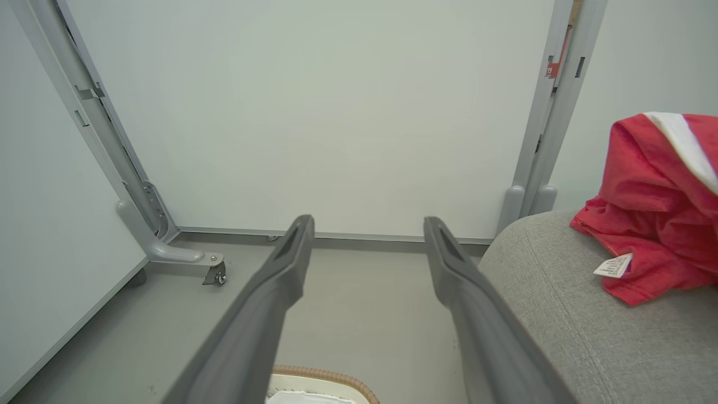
* **closer to camera (pixel (440, 174) vs pixel (564, 352)):** Pixel (564, 352).
* **closer to camera (pixel (554, 55) vs pixel (400, 216)):** Pixel (554, 55).
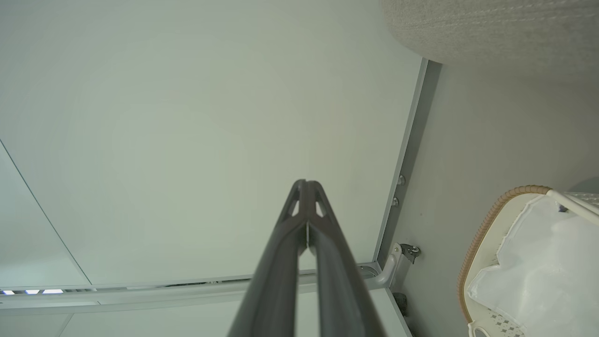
* **closer to camera (pixel (356, 243) vs pixel (428, 205)):** Pixel (428, 205).
* **closer to camera (pixel (373, 73) vs pixel (374, 261)):** Pixel (373, 73).
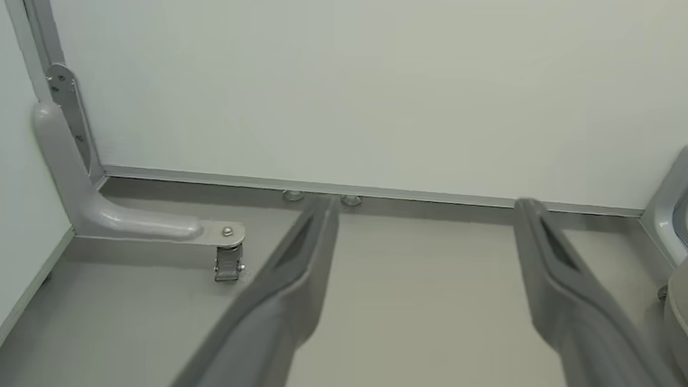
* **closer to camera (pixel (48, 197) vs pixel (470, 130)):** Pixel (48, 197).
* **closer to camera (pixel (417, 249) vs pixel (568, 342)):** Pixel (568, 342).
